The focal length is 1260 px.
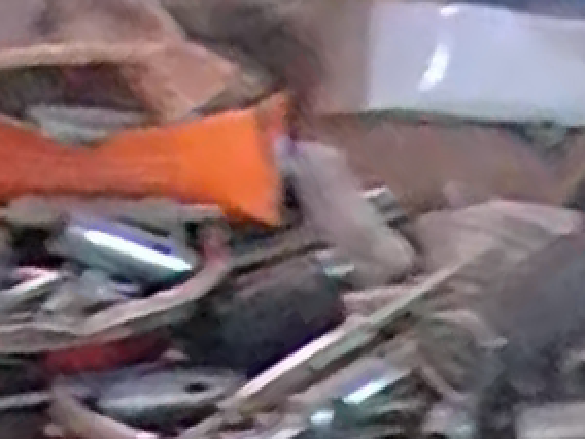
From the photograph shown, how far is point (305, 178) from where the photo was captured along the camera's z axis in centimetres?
70.7

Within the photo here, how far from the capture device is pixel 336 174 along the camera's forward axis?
71.0 centimetres

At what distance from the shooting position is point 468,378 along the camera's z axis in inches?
22.64

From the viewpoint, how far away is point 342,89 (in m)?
0.75

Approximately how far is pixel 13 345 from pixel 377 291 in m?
0.18

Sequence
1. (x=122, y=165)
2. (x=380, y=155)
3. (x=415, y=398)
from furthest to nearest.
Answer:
(x=380, y=155)
(x=122, y=165)
(x=415, y=398)

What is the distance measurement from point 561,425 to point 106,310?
218 millimetres

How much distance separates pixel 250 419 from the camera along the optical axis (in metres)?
0.59

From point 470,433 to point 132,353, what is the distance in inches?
6.64

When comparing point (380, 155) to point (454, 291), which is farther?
point (380, 155)

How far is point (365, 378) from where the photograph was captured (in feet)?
1.89

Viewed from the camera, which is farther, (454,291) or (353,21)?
(353,21)

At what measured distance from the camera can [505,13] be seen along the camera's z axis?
74.4cm

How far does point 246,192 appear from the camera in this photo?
0.70m

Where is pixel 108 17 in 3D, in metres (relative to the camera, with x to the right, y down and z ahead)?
(-0.100, -0.110, 0.696)

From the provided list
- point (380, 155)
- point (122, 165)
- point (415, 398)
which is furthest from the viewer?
point (380, 155)

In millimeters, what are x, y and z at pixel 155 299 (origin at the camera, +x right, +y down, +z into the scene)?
(-65, 38, 606)

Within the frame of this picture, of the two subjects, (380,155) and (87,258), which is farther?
(380,155)

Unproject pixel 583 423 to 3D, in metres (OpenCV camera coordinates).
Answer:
(0.132, 0.093, 0.565)

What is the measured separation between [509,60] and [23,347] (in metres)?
0.34

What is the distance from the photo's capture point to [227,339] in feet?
1.99

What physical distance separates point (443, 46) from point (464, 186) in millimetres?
100

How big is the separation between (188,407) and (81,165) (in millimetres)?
135
